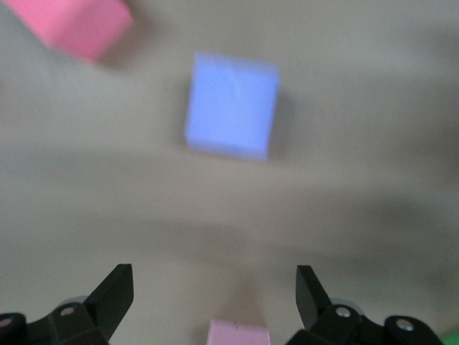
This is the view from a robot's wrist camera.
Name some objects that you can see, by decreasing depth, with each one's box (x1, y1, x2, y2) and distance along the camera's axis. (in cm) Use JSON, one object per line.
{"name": "pink cube", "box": [2, 0, 133, 61], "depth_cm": 21.5}
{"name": "blue cube", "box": [185, 53, 278, 160], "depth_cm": 19.6}

